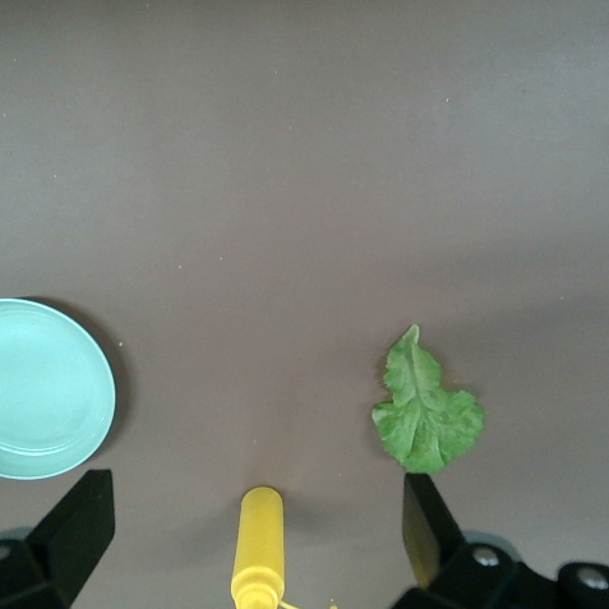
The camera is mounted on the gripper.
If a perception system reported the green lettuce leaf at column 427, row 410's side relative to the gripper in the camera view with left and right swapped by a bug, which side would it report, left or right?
left
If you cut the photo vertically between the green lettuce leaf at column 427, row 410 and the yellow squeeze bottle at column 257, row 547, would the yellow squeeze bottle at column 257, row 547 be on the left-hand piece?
yes
